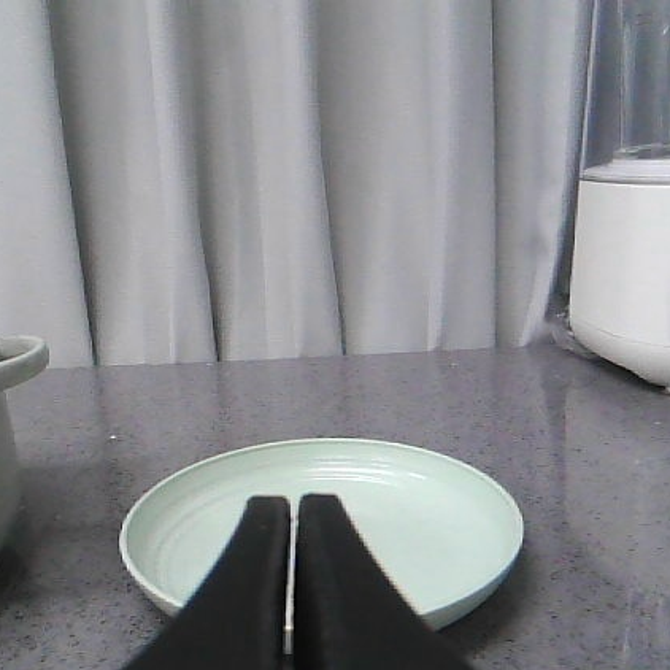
(1) Measure the sideways offset of the green plate at (423, 515) from the jaws.
Solution: 70 millimetres right
(2) Is the green plate at (423, 515) beyond where the jaws end up after a 460 millimetres advance along their pointing direction?
Solution: No
